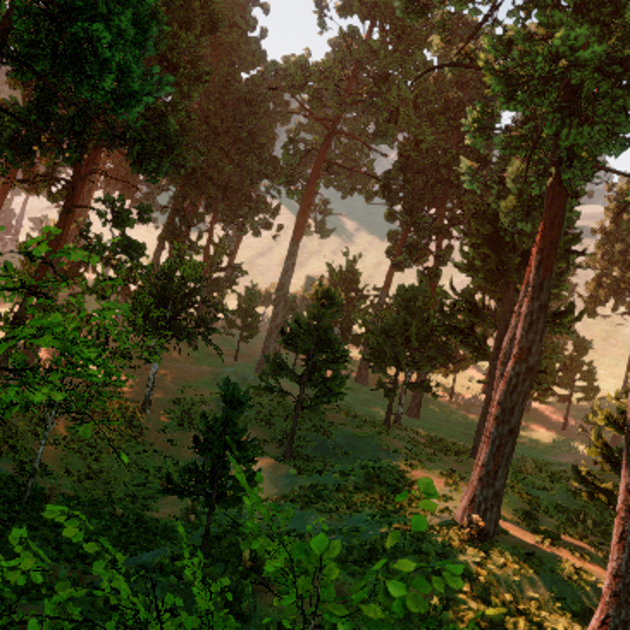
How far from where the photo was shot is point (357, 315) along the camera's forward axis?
52.5 metres

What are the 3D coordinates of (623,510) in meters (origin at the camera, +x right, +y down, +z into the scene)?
(6.51, 4.04, 13.01)

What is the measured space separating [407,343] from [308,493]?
13209mm

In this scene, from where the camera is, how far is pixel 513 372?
16.3 m

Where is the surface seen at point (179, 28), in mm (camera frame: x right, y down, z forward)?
(-8191, -17342, 30744)

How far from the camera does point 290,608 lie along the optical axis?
135 inches

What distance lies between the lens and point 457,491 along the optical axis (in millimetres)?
22343

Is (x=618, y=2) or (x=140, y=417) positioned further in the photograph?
(x=140, y=417)

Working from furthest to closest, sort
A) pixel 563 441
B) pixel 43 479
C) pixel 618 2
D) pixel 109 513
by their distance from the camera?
pixel 563 441 → pixel 43 479 → pixel 109 513 → pixel 618 2

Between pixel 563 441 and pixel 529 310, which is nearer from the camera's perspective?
pixel 529 310

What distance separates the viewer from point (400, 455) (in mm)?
28327

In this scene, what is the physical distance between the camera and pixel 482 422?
32759mm

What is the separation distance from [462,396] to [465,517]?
45230mm

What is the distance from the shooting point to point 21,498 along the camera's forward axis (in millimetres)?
16492

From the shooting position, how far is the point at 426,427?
4126 cm

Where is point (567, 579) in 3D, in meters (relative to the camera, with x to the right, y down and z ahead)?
(6.18, 6.43, 15.30)

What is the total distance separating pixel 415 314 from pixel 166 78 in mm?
22308

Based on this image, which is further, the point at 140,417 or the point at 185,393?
the point at 185,393

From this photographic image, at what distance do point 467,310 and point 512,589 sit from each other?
2149 cm

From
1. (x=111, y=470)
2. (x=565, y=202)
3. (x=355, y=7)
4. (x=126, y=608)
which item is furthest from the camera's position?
(x=355, y=7)

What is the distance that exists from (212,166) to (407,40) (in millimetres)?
19233

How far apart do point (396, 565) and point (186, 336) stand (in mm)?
29013

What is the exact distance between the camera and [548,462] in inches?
1449
